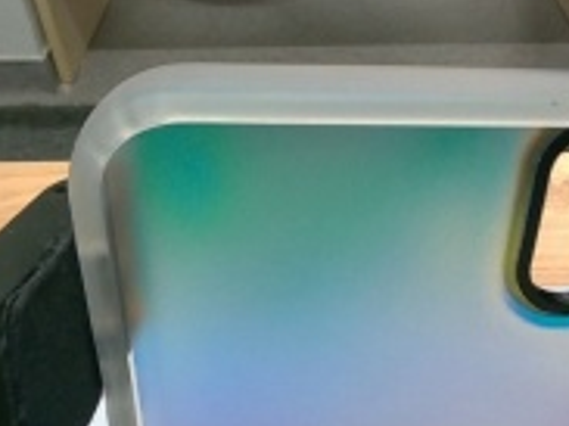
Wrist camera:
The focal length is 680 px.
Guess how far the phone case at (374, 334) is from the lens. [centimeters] 8.1 cm.
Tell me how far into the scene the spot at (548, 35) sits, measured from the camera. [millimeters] 1545 mm.
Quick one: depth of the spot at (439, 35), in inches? 61.1 in.
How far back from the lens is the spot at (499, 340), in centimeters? 8.2 cm.
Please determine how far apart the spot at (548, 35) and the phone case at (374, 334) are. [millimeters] 1649 mm.
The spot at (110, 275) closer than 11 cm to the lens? Yep.
